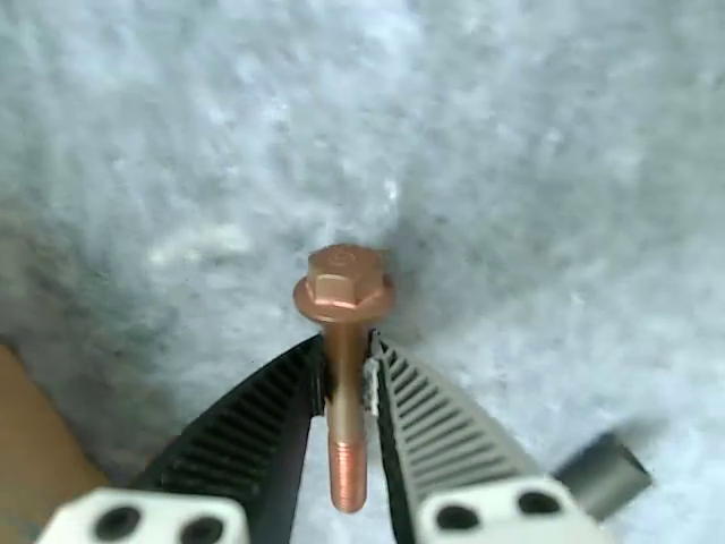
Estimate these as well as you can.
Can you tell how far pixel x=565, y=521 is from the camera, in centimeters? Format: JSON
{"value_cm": 7.2}

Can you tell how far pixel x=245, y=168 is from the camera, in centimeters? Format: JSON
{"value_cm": 10.2}

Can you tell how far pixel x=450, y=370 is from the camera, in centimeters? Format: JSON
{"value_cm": 13.4}

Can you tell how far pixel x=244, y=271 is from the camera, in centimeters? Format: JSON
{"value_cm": 11.2}

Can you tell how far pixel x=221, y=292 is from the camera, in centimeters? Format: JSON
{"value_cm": 11.4}

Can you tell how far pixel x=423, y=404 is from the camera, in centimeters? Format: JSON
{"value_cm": 10.2}

